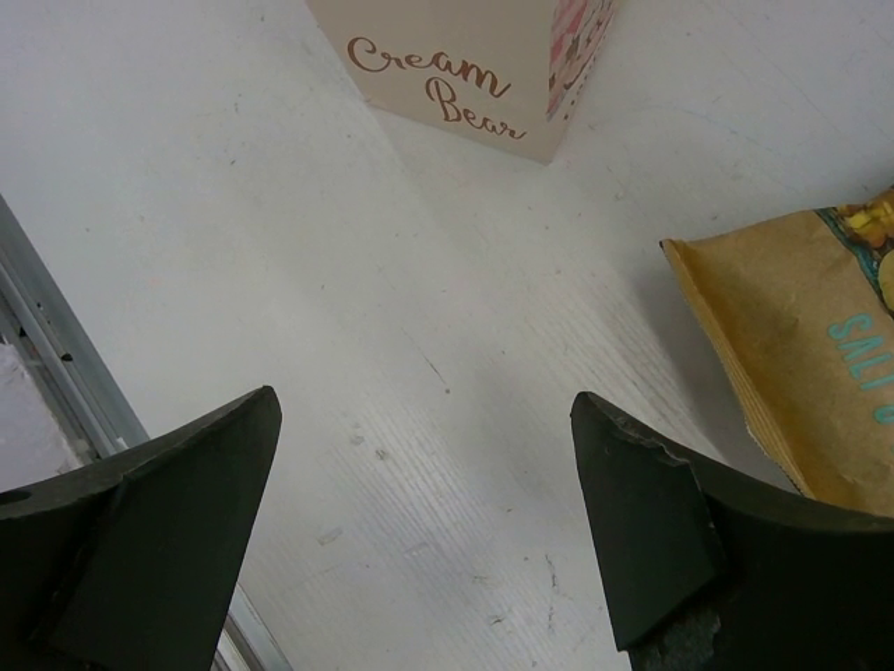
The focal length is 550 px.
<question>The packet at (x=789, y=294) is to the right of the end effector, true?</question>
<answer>yes</answer>
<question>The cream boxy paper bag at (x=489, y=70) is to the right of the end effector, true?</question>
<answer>yes</answer>
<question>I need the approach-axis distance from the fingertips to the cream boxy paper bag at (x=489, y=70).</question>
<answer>approx. 13.8cm</answer>
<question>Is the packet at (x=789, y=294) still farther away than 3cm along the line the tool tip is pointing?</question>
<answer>yes</answer>
